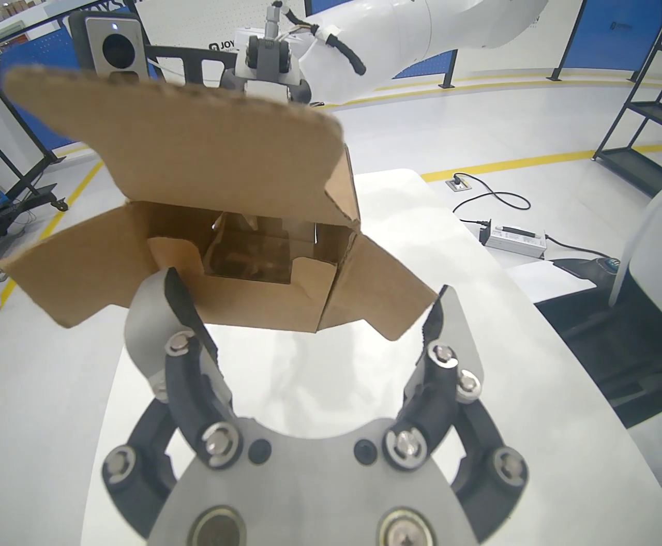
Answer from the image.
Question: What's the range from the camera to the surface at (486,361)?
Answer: Maybe 0.303 metres.

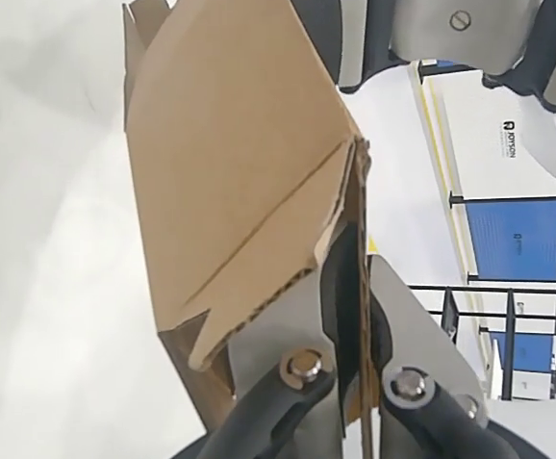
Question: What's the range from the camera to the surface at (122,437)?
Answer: Maybe 0.364 metres.

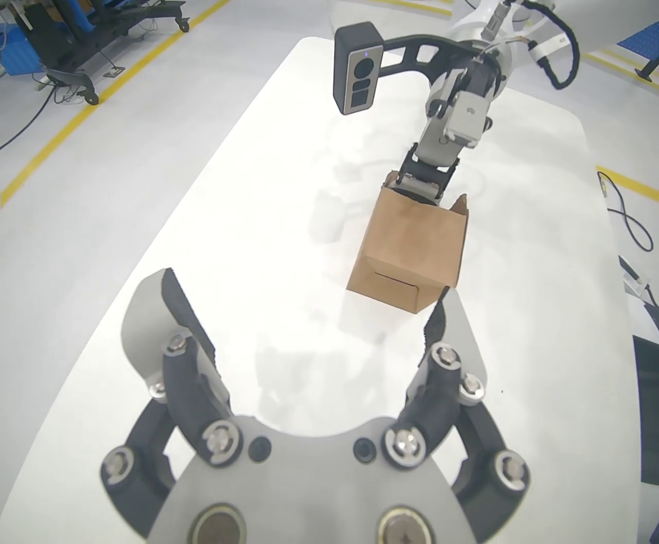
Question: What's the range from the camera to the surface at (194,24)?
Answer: Maybe 1.792 metres.

